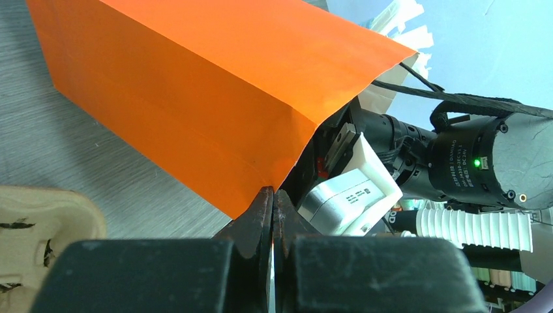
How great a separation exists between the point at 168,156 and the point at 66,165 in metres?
0.153

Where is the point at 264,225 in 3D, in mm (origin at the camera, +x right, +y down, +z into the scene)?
(-4, 22, 92)

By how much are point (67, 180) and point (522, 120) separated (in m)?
0.362

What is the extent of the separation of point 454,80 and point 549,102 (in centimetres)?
18.1

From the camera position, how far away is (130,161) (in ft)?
1.048

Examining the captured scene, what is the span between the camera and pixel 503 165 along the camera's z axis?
14.8cm

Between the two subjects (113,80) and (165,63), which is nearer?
(165,63)

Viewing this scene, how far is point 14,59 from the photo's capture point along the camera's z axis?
0.251 m

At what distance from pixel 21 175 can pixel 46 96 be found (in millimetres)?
77

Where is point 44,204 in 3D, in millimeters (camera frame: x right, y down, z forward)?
(-169, 33, 202)

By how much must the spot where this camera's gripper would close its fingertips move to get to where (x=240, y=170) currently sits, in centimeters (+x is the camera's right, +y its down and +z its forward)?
(-1.7, -1.1, 0.8)

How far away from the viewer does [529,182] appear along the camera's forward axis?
0.147 m

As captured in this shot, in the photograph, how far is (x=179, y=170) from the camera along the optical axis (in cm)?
19.5

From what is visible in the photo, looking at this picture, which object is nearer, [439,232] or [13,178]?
[13,178]

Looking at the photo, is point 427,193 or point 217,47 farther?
point 427,193

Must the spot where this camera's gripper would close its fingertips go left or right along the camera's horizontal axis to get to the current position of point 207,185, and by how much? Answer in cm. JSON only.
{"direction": "left", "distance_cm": 4.2}

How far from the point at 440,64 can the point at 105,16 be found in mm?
713

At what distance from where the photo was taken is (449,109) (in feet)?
0.666

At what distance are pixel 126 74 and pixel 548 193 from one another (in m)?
0.254

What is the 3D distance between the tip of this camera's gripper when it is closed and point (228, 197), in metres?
0.037

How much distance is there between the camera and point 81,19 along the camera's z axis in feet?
0.590

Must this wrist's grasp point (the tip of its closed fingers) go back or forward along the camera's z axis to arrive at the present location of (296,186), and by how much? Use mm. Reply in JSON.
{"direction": "forward", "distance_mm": 72}

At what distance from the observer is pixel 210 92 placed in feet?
0.469

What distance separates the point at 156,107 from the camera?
0.175 meters

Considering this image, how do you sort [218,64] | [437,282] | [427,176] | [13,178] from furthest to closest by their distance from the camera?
[13,178], [427,176], [218,64], [437,282]

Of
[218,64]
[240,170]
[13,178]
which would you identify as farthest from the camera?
[13,178]

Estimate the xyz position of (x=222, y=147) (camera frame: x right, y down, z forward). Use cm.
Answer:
(-3.0, -0.6, 15.8)
